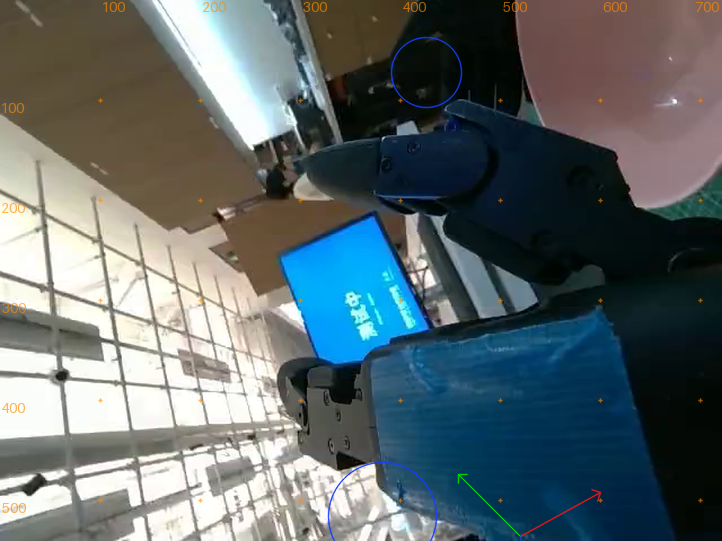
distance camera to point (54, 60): 2.09 m
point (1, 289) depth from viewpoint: 2.62 m
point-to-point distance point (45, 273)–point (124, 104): 1.40 m
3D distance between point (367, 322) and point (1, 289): 2.54 m
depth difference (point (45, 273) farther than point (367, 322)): 1.68 m
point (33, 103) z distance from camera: 2.24 m
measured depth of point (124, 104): 2.39 m
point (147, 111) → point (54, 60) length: 0.47 m
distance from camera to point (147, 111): 2.47 m
